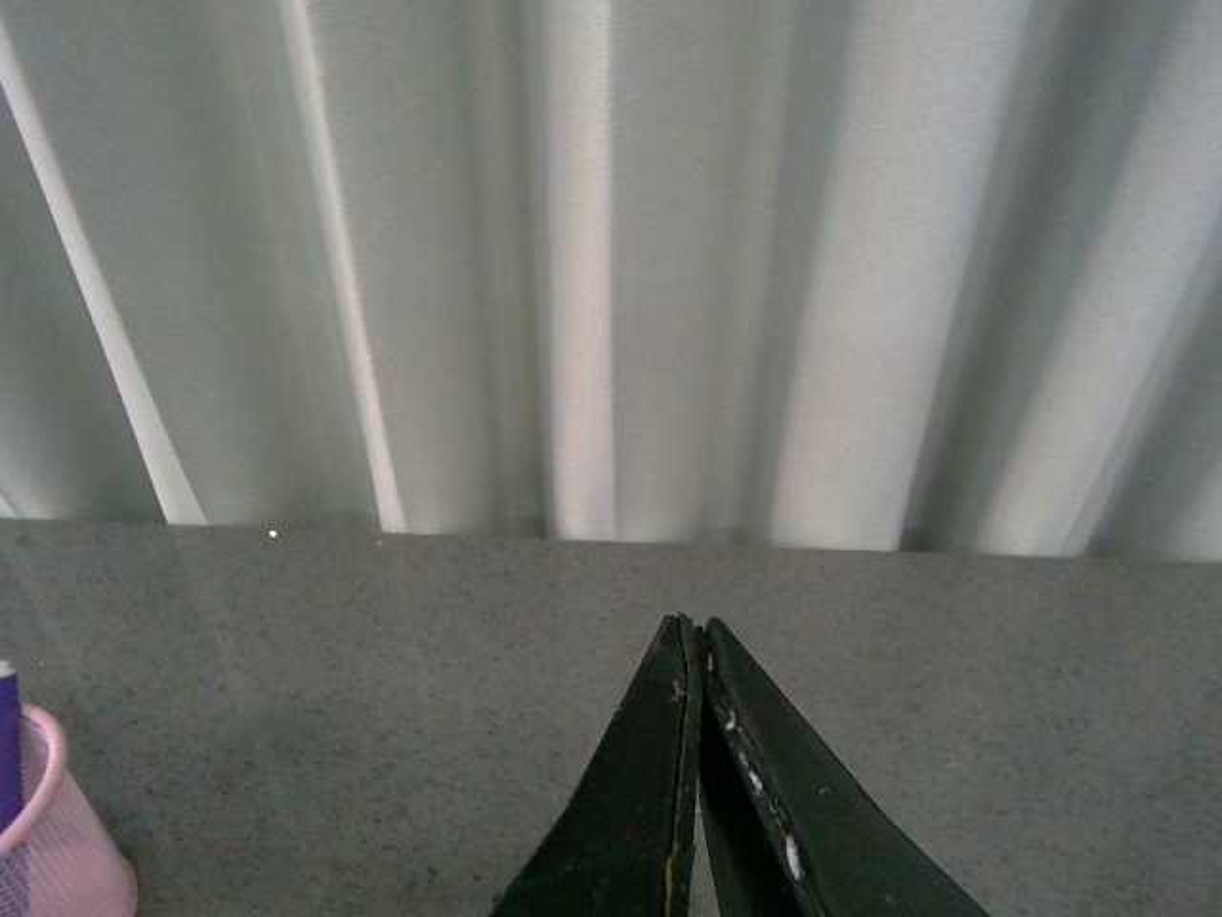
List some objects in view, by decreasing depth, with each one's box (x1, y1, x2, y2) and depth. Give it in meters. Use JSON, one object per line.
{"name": "white curtain", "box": [0, 0, 1222, 560], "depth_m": 0.446}
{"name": "pink mesh cup", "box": [0, 705, 137, 917], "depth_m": 0.282}

